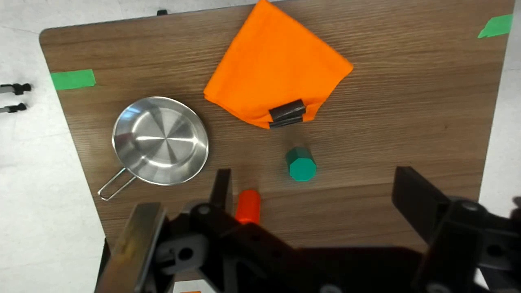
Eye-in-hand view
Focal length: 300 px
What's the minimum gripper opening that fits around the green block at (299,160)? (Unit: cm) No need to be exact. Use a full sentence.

From the image, the width of the green block at (299,160) is estimated at 4 centimetres.

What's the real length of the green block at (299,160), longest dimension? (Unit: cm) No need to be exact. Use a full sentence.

Measured along its longest side, the green block at (299,160) is about 5 centimetres.

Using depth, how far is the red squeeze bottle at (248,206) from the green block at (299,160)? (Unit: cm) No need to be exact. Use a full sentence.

The Euclidean distance from the red squeeze bottle at (248,206) to the green block at (299,160) measures 10 centimetres.

